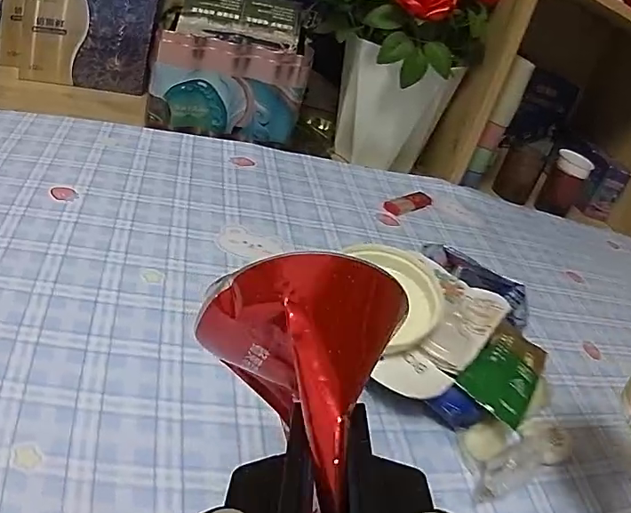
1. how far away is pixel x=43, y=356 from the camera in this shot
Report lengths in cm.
About 33.0 cm
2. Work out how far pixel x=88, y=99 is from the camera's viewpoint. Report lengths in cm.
About 75.4 cm
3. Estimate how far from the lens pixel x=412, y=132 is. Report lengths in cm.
About 76.1 cm
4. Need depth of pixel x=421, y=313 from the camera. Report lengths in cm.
About 38.5 cm
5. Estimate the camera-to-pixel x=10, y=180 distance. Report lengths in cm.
About 48.3 cm
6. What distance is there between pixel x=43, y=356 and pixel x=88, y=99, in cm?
About 54.6 cm
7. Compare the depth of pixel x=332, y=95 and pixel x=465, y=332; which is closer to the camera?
Pixel x=465, y=332
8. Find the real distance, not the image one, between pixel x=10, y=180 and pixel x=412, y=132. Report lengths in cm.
About 53.3 cm
